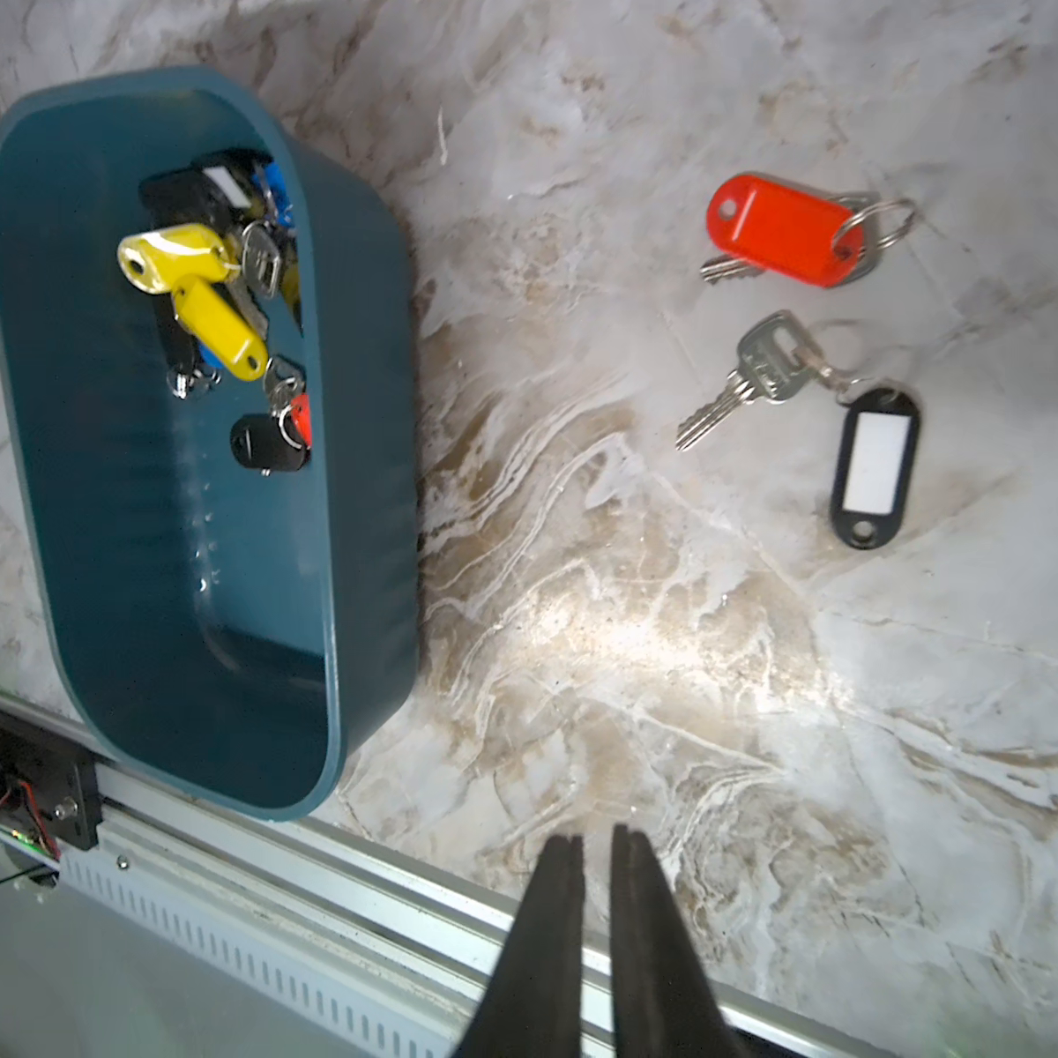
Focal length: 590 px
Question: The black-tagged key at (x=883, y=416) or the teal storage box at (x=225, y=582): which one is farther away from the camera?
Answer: The teal storage box

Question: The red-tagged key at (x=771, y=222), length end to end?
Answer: 1.9 in

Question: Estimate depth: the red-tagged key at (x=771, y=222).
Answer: 7.3 in

